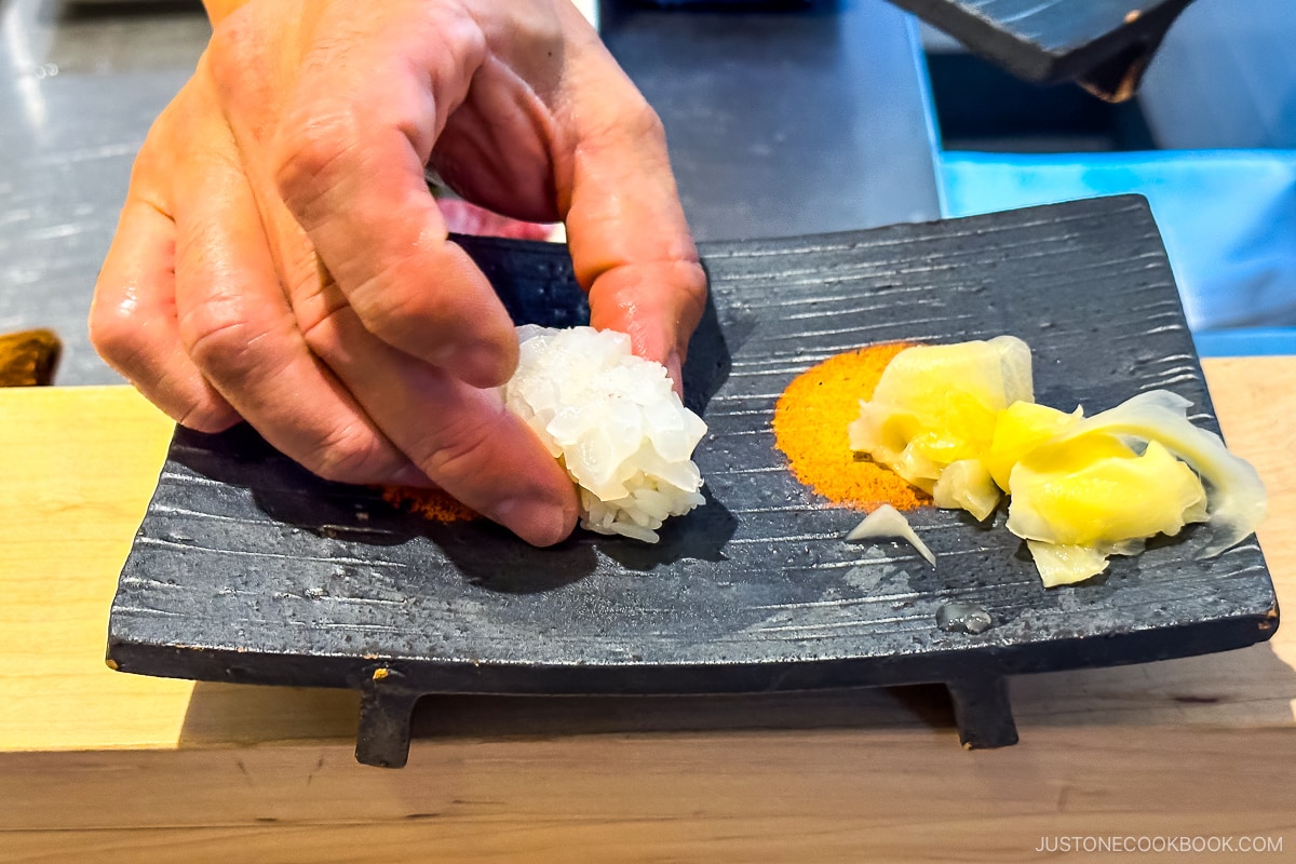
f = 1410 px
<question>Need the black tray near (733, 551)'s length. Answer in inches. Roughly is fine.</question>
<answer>9 in</answer>
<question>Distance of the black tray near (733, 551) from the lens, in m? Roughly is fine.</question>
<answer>0.28 m</answer>
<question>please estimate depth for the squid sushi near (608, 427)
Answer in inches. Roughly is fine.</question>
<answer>11 in</answer>
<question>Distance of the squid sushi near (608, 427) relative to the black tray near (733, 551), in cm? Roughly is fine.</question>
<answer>4 cm</answer>
